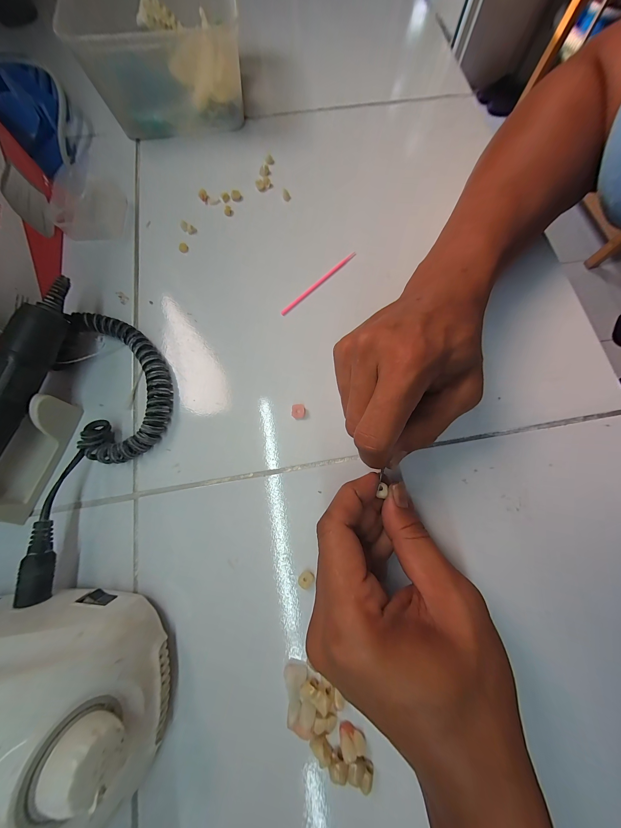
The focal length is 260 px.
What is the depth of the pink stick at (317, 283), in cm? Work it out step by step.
Endpoints: (281, 315), (355, 253)
True span ≈ 9.0 cm
Span in the image = √((355 - 281)² + (315 - 253)²) = 97 px
Depth = focal length · true span / span in the image = 260 · 9.0 / 97 = 24.1 cm
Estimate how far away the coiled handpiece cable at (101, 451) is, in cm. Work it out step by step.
Endpoints: (97, 313), (39, 604)
True span ≈ 22.0 cm
Span in the image = √((97 - 39)² + (604 - 313)²) = 297 px
Depth = focal length · true span / span in the image = 260 · 22.0 / 297 = 19.3 cm
